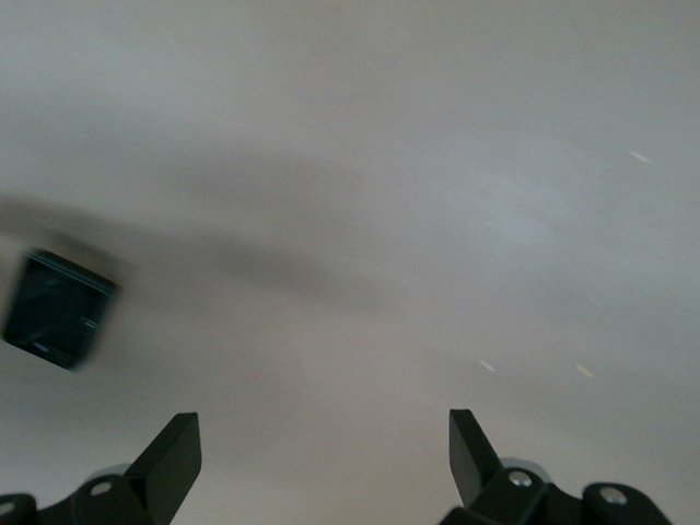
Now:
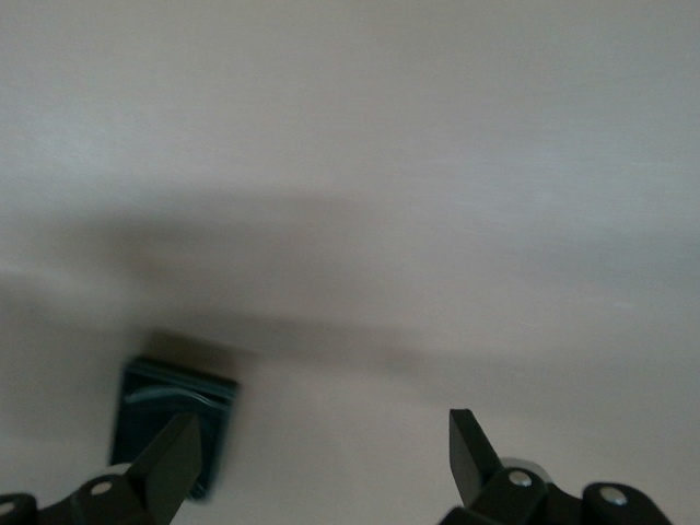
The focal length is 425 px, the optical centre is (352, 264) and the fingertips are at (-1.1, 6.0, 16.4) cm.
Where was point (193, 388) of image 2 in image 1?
[81, 282]
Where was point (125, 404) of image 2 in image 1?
[23, 285]
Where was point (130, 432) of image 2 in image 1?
[24, 307]
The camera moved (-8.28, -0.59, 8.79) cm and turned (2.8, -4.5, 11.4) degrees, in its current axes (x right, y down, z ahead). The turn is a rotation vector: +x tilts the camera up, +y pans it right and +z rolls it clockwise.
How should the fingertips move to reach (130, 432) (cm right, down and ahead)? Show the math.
In image 1: (24, 307)
Lens distortion: small
Corrected for the turn = (24, 307) rotated by (-2.8, 4.5, -11.4) degrees = (87, 383)
Shift in y = 383 - 432 = -49 px
Pixels from centre = 383 - 264 = 119 px
Depth = (focal length * move down - pixels from centre * move ahead) / shift = (425 * (-0.59) - 119 * 8.79) / (-49) = (-250.75 - 1046.01) / (-49) = -1296.76 / (-49) = 26.5 cm
Right of the camera: about -14.0 cm
Down from the camera: about 10.6 cm
Offset = (right, down, depth) - fingertips = (-14.0, 10.6, 26.5) - (-1.1, 6.0, 16.4) = (-12.9, 4.6, 10.1) cm
Is that point where the fingertips would close? no
